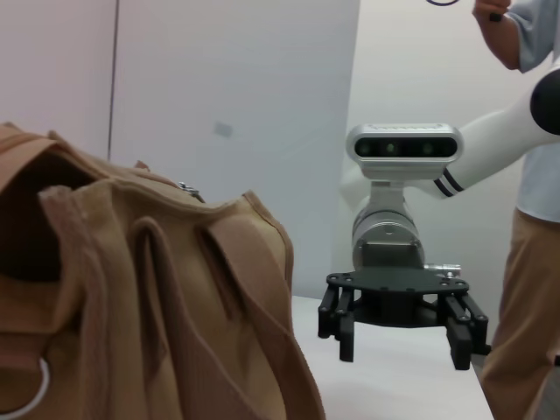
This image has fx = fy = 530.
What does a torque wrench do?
It tightens a bolt or nut to a set amount of turning force.
i need the depth for the person @ (525, 262)
Approx. 1.07 meters
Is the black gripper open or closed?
Open
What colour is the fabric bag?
Brown
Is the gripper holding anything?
No
